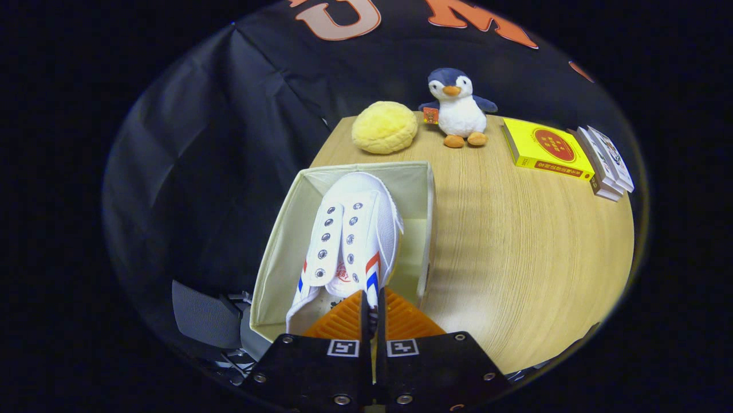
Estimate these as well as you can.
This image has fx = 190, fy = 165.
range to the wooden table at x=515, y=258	24.5 cm
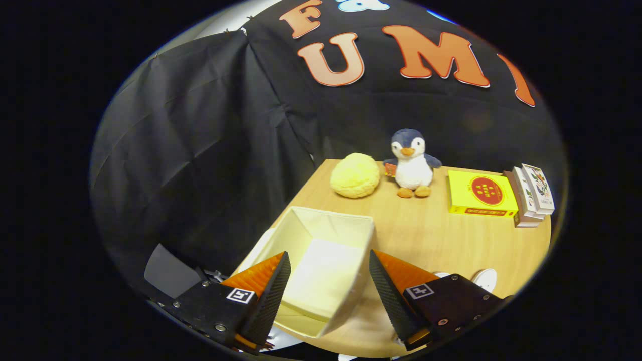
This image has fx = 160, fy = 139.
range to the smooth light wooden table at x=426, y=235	35.2 cm
